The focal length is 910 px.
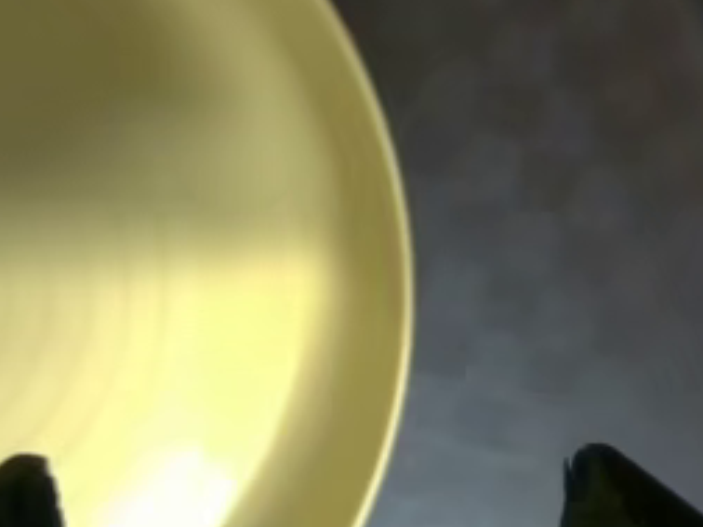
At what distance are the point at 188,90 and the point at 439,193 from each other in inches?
2.11

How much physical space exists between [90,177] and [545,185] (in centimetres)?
9.1

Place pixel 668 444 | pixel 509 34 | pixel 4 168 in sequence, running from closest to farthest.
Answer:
pixel 4 168, pixel 509 34, pixel 668 444

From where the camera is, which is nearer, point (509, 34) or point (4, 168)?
point (4, 168)

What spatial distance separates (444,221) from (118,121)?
6.7 centimetres

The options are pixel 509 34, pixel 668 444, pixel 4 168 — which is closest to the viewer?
pixel 4 168

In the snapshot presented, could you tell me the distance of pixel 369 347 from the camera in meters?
0.176

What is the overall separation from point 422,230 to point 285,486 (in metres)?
0.057

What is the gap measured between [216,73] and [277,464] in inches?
2.99

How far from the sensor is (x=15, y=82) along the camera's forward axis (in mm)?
159

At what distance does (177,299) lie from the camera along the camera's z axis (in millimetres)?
172

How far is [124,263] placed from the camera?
16.8cm

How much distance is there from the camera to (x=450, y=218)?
18.3cm

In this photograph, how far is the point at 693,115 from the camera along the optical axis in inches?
7.61

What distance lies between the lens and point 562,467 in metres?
0.197

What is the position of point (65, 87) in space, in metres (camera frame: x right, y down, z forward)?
(-0.053, -0.032, 0.161)

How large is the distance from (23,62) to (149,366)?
0.201 feet

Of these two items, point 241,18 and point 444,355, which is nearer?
point 241,18

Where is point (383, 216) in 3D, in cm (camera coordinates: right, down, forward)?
(0.6, -0.9, 17.1)

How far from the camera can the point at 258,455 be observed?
0.588ft

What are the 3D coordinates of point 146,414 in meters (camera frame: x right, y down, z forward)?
(-0.039, 0.028, 0.173)

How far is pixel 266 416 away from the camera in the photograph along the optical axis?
0.179m

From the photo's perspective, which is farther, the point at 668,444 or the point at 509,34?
the point at 668,444
